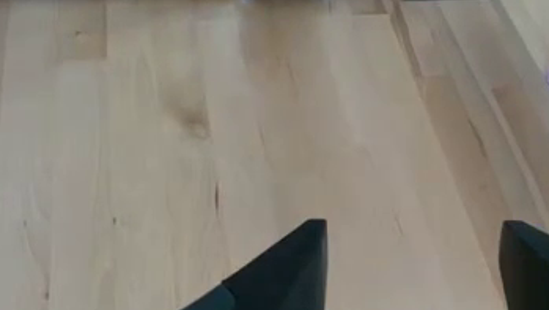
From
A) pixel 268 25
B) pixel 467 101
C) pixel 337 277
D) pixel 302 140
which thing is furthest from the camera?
pixel 268 25

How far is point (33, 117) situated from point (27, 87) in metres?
0.038

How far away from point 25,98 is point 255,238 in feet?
0.872

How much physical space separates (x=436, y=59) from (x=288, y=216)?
0.284m

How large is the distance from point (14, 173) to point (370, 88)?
1.174ft

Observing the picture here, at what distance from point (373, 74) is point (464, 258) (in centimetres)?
23.7

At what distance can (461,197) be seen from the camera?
0.504m

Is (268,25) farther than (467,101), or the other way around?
(268,25)

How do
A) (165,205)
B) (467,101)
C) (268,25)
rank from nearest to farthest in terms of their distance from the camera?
1. (165,205)
2. (467,101)
3. (268,25)

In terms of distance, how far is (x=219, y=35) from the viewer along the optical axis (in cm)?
60.3

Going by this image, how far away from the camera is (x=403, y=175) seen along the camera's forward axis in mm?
516

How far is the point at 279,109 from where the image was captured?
55.1cm

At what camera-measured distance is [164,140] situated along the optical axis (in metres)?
0.523

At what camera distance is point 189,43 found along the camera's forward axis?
1.947ft

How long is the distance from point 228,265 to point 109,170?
0.475ft

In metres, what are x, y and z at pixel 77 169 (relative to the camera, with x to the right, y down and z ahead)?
(-0.176, 0.013, 0.502)

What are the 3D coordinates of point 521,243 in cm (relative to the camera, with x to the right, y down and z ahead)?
(4.5, 1.6, 8.7)

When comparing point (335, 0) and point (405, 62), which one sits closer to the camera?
point (405, 62)

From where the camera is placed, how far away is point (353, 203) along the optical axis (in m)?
0.495

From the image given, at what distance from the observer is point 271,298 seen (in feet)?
0.238

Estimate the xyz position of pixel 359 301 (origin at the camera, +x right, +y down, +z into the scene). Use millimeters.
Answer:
(76, 129, 444)

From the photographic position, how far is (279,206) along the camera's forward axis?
0.490 m

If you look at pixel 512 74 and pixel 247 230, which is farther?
pixel 512 74
